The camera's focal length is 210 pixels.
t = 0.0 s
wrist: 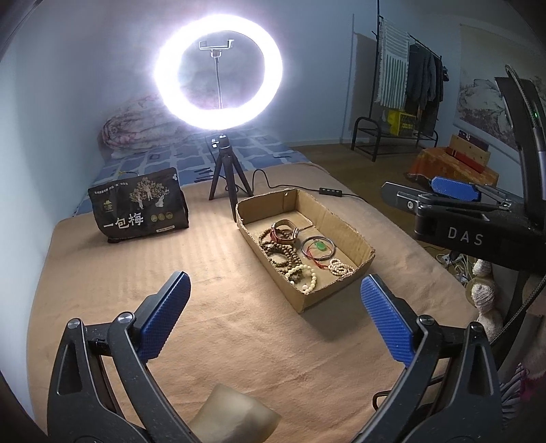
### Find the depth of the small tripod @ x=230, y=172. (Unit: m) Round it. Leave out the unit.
0.48

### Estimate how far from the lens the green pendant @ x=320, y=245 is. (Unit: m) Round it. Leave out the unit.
0.43

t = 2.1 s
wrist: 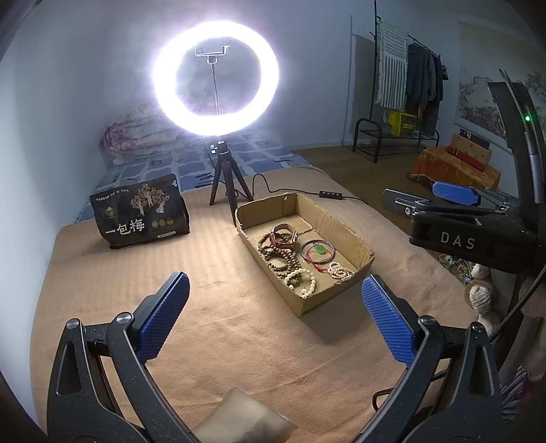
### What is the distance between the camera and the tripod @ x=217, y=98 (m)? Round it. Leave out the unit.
0.39

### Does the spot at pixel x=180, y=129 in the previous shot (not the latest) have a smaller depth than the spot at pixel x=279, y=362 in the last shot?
no

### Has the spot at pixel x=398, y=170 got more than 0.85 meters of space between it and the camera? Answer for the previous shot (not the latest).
yes

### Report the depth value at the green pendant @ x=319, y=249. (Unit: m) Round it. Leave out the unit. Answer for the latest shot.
0.43

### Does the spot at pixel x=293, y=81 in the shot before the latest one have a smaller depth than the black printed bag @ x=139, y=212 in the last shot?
no

